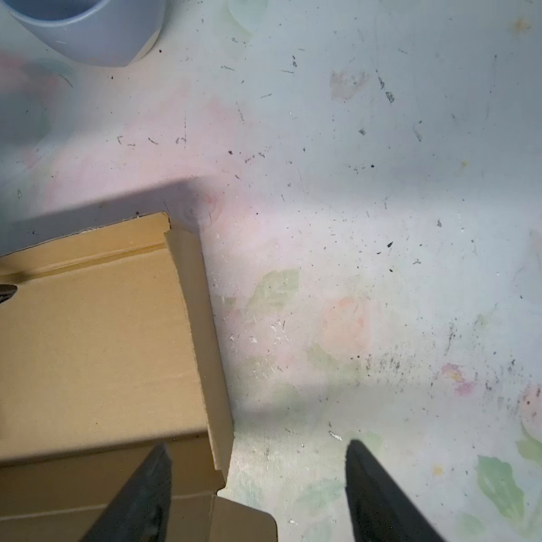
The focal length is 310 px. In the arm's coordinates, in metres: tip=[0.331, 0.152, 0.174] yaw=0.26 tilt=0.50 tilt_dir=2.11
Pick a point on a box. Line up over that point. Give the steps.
Box: pixel (4, 445)
Spot straight below the gripper: (280, 348)
Gap right in the picture: about -0.262 m
Gap up in the picture: about -0.095 m
Picture right, in the arm's axes = (cos(yaw), sin(yaw)) = (cos(0.26), sin(0.26)) = (0.966, 0.257)
Picture up, in the arm's axes = (-sin(yaw), cos(yaw)) = (-0.257, 0.966)
Move = gap right * picture right + gap up * picture up = -0.262 * (0.966, 0.257) + (-0.095) * (-0.257, 0.966) = (-0.229, -0.159) m
Goal = tip + move = (0.331, 0.152) + (-0.229, -0.159) = (0.102, -0.007) m
Distance to move = sqrt((-0.229)^2 + (-0.159)^2) = 0.279 m
Already lined up (within 0.02 m)? 0.279 >= 0.02, so no
